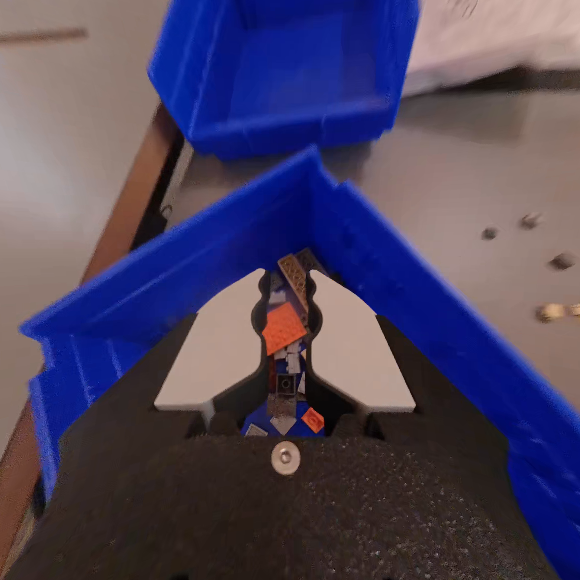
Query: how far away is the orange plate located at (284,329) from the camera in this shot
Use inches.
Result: ~8 inches
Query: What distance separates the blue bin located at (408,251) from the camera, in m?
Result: ~0.13 meters
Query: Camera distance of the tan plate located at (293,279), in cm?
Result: ~22 centimeters
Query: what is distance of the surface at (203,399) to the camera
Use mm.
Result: ~63 millimeters
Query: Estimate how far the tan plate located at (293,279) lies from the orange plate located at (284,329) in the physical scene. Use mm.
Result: ~47 millimeters
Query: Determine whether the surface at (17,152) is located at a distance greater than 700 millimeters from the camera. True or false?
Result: false
